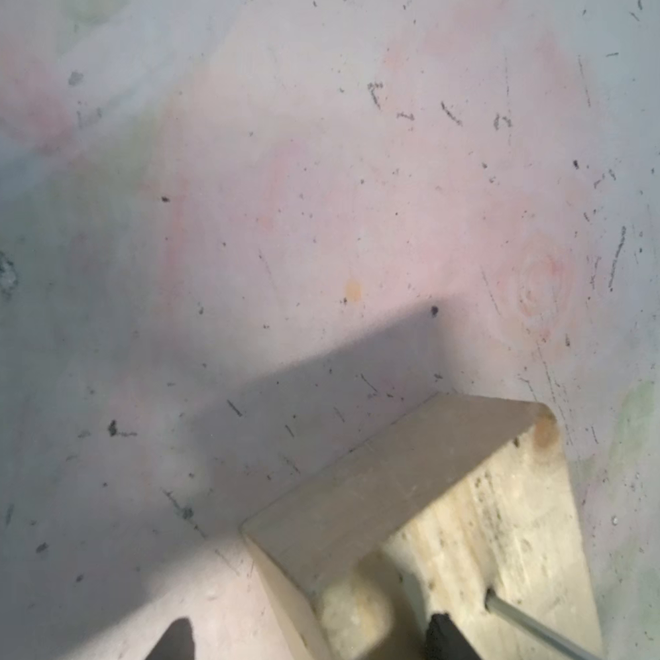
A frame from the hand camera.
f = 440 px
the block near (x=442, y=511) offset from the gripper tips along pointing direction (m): 0.009
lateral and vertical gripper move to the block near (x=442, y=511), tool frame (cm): right 2.9, up 2.1
